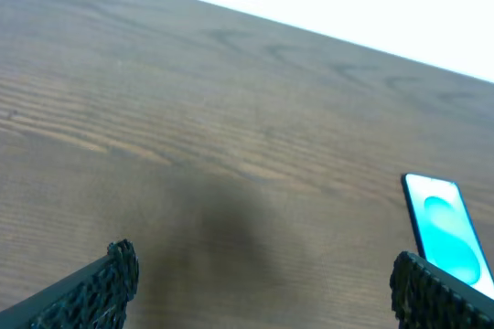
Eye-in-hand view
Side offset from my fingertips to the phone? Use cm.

19.5 cm right, approximately.

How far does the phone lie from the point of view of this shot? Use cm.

It's roughly 31.2 cm from the lens.

